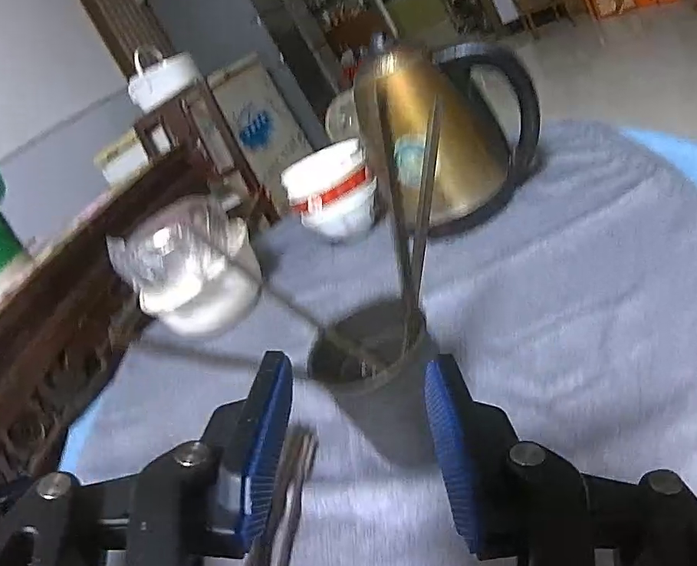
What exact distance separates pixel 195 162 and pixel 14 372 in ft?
2.193

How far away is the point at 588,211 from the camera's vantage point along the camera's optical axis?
43.3 cm

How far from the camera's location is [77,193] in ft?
6.073

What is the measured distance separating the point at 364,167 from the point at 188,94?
1320 millimetres

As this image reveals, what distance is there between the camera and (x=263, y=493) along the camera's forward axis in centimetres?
8.3

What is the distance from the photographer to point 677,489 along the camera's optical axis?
0.214ft

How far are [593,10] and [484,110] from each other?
3.904 m

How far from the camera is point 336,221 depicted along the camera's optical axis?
59.6 centimetres

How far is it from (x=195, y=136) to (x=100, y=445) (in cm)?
140.0

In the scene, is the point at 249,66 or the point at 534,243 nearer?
the point at 534,243

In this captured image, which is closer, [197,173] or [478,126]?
[478,126]

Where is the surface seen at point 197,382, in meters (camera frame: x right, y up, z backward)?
(-0.182, -0.123, -0.545)

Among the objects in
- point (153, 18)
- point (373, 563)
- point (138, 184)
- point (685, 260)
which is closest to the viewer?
point (373, 563)

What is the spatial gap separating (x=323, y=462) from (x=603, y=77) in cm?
265.8

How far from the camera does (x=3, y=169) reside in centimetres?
149.6

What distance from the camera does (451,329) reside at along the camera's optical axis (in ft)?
1.340

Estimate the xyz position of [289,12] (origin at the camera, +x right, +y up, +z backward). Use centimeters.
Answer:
(-45.5, 202.7, -312.4)

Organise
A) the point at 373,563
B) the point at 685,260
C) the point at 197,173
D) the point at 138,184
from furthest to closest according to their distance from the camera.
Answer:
the point at 197,173 → the point at 138,184 → the point at 685,260 → the point at 373,563

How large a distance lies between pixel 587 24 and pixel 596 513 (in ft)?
13.711

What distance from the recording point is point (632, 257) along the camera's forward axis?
35.4cm

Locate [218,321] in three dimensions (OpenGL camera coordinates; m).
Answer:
(-0.170, -0.052, -0.603)

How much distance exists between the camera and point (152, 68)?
1748mm

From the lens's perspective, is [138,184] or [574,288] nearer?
[574,288]
